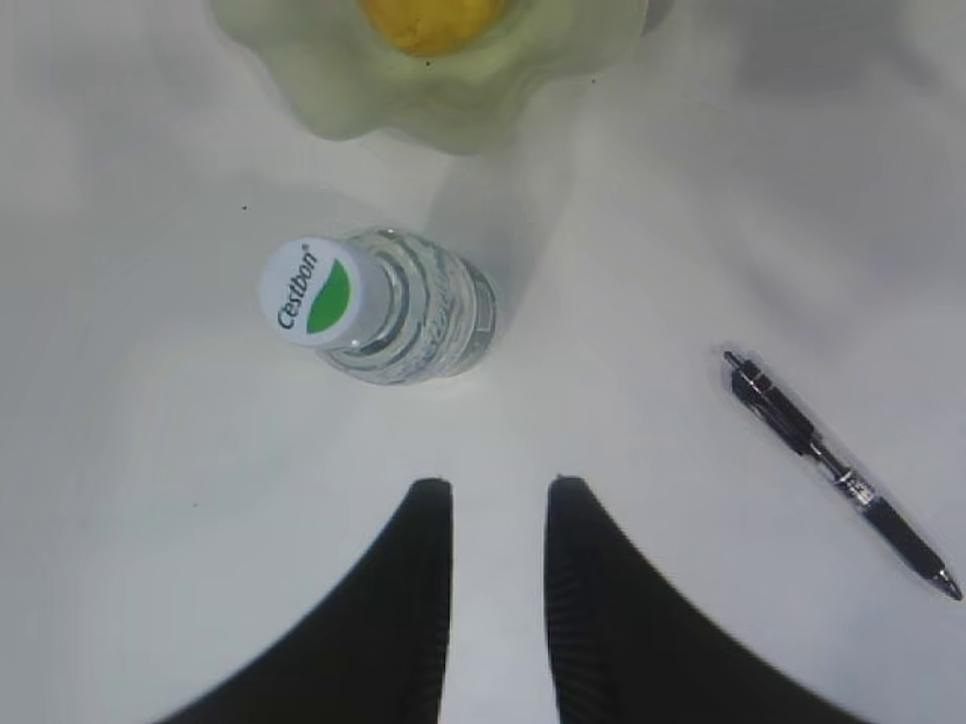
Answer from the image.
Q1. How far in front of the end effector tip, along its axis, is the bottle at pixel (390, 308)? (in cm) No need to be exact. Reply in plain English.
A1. The axial distance from the jaws to the bottle at pixel (390, 308) is 11cm.

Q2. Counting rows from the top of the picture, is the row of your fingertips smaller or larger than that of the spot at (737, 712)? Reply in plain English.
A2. The row number is smaller for the fingertips.

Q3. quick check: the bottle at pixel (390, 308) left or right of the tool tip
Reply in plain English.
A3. The side of the gripper that the bottle at pixel (390, 308) is on is the left.

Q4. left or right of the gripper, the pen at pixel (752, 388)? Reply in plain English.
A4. Compared with the jaws, the pen at pixel (752, 388) is off to the right.

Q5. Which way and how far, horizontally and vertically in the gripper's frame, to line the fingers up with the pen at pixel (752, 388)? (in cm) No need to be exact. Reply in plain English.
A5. Aligning the claw with the pen at pixel (752, 388) in the gripper frame takes 12cm right and 7cm down.

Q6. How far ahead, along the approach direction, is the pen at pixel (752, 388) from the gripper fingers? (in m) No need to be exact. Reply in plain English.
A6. The gripper's remaining advance to be level with the pen at pixel (752, 388) is 0.21m.

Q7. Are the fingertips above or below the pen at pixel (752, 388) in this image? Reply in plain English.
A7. In the image, the fingertips are below the pen at pixel (752, 388).

